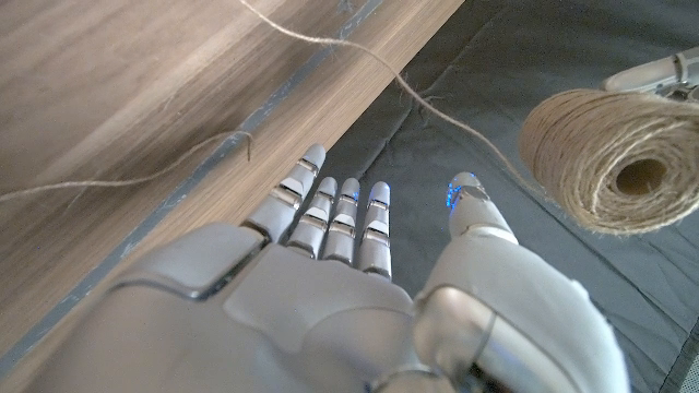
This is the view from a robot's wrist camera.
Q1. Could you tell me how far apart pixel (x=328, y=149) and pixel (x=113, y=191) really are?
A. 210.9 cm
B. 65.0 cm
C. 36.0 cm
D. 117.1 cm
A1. C

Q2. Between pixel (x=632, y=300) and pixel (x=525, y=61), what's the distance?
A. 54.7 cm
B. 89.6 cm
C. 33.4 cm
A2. A

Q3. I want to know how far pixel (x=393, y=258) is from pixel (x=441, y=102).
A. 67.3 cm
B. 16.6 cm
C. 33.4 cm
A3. C

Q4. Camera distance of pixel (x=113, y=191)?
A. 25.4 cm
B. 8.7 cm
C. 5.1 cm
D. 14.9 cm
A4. D

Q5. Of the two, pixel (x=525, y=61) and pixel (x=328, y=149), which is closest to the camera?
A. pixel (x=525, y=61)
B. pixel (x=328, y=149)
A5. B

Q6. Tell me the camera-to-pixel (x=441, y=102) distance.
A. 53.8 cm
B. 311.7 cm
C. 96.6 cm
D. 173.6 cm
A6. A

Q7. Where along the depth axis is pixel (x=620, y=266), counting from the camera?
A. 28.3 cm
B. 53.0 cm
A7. B

